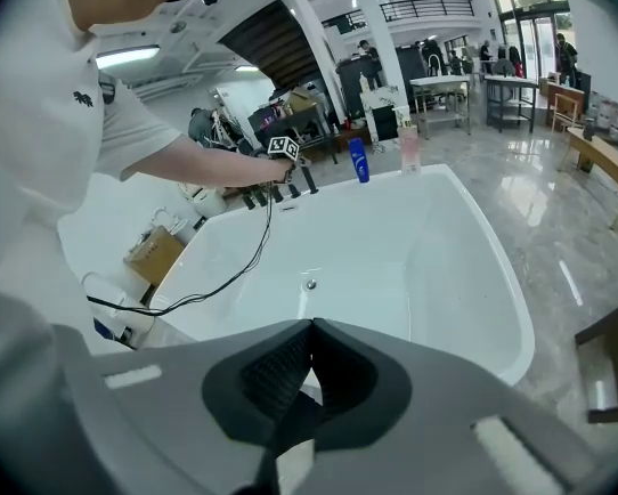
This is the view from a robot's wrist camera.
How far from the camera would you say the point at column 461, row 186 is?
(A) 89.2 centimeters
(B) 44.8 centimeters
B
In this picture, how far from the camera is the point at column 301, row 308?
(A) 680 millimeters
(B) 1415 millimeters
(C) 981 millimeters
C
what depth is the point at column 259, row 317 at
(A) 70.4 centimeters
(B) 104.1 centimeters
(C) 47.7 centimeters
B
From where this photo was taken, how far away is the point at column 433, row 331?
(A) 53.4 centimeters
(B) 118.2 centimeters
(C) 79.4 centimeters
A
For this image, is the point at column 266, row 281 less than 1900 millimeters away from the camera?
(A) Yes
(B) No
A
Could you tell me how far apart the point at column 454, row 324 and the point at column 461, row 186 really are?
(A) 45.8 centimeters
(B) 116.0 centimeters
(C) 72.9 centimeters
A
